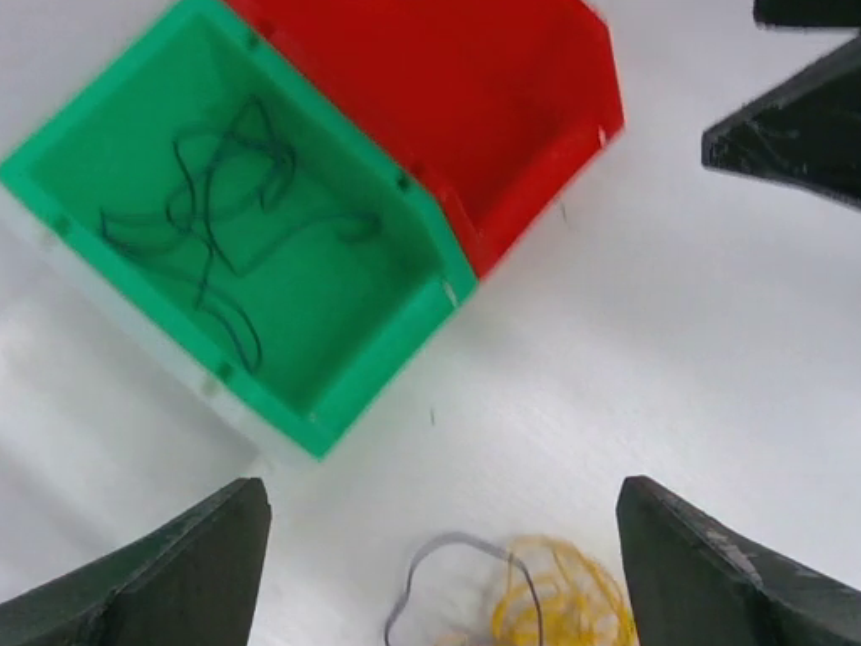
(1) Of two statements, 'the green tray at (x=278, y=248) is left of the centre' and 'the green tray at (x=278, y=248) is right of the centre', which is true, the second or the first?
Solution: the first
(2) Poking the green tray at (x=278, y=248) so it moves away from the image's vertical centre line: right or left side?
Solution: right
